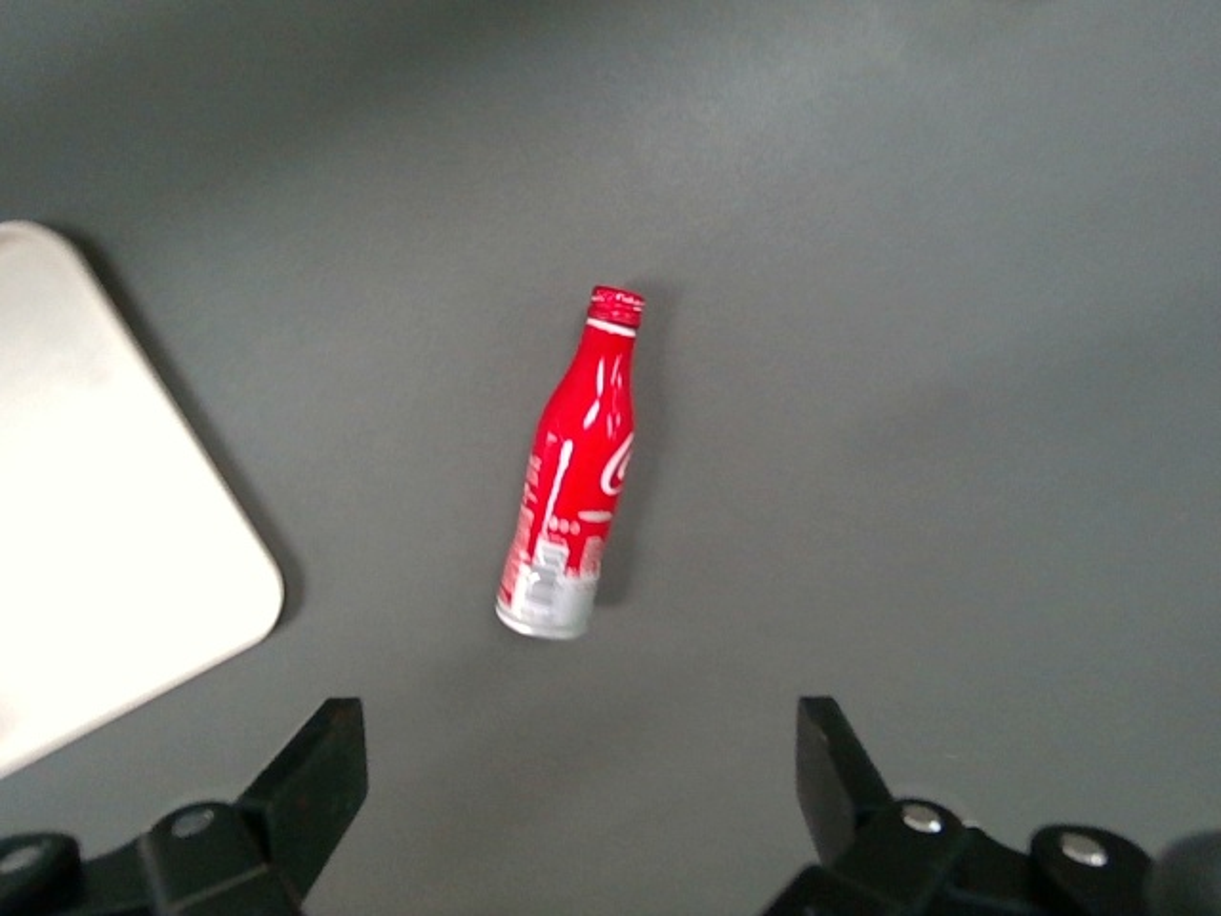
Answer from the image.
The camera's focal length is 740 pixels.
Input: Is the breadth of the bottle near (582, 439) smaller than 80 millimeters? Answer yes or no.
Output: Yes
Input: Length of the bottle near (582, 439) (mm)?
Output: 189
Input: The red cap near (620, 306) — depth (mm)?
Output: 376
